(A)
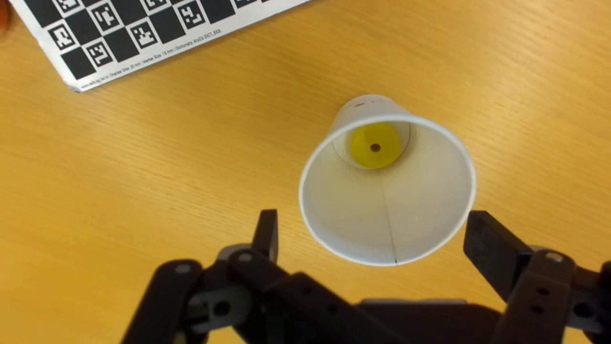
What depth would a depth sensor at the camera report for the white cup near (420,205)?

8 in

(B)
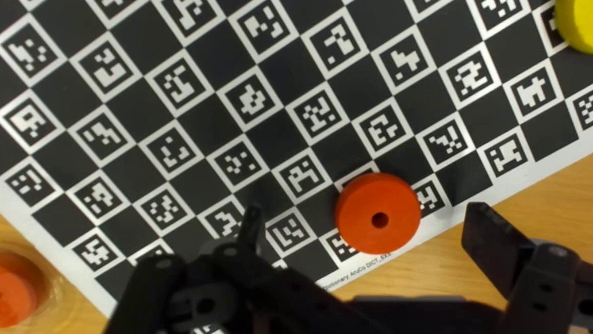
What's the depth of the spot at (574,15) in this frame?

5 in

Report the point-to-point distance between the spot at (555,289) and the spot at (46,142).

7 in

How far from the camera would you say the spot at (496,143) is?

6 in

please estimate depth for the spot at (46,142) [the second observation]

6 in

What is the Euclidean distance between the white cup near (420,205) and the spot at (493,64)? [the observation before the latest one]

5 in

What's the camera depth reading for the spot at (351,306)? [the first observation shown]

3 in

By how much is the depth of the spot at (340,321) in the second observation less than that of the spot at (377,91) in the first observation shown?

7 in

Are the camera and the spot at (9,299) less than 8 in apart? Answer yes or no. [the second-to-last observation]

no

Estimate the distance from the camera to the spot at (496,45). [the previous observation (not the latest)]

10 in

